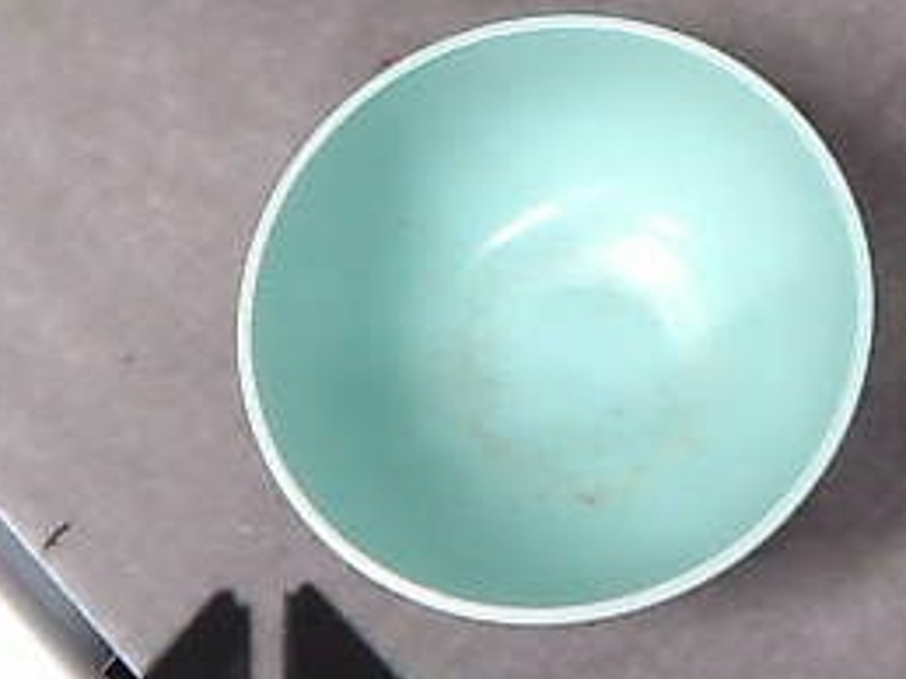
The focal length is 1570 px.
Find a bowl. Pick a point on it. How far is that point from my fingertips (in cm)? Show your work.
Where the fingertips would meet: at (271, 643), depth ~ 12.3 cm
Bowl: at (557, 313), depth ~ 34.7 cm
Ahead = object depth - fingertip depth = 34.7 - 12.3 = 22.4 cm
Right of the fingertips ~ 6.5 cm
Down from the fingertips ~ -1.9 cm
Total distance = sqrt(ahead**2 + right**2 + down**2) = sqrt(22.4**2 + 6.5**2 + (-1.9)**2) = 23.4 cm
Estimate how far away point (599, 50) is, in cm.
31.5
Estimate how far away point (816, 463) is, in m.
0.267
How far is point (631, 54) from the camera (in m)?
0.312
